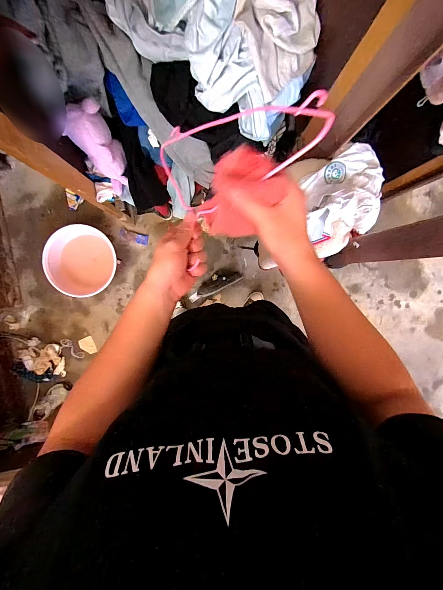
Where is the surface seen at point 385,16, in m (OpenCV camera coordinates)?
(0.260, -0.442, 0.407)

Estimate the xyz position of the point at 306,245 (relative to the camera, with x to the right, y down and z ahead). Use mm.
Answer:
(115, -68, 351)

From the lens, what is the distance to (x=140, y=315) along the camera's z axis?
0.386 meters

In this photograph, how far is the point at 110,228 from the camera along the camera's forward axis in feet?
4.640

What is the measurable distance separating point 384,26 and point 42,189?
1575 millimetres

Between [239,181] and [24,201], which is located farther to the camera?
[24,201]

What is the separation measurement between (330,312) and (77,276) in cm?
141.0

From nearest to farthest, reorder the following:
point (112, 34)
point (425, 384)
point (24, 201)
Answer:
point (112, 34) → point (24, 201) → point (425, 384)

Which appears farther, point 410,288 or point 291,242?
point 410,288

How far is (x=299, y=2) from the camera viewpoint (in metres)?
0.604

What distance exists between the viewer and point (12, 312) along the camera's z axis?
1404mm

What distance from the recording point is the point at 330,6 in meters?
0.581

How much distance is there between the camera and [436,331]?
1.476 m

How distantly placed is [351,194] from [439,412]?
1600mm

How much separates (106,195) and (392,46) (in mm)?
876

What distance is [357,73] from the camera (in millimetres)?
494

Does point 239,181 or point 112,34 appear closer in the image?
point 239,181

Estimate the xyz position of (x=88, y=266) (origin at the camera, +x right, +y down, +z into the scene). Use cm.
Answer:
(-71.6, -15.1, 138.6)

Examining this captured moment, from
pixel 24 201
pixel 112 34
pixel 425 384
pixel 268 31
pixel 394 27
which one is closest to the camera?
pixel 394 27

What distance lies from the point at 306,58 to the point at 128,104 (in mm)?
502

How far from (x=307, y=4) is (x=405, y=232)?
589 mm

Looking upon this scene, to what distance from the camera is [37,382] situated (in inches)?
56.40

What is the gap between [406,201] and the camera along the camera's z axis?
1417mm
